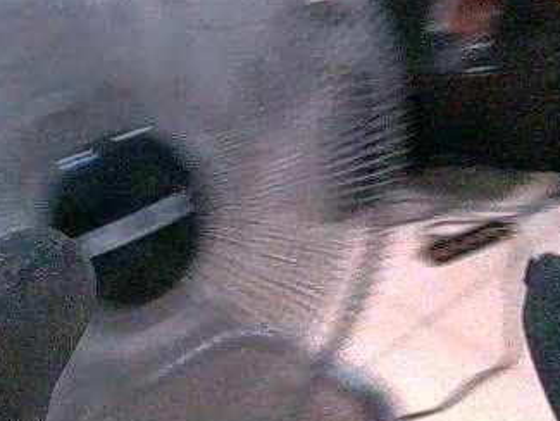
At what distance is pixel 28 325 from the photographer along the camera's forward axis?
7.6 cm

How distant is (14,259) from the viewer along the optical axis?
8.5 centimetres

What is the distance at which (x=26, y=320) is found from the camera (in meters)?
0.076

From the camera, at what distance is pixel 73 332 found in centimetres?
9.4
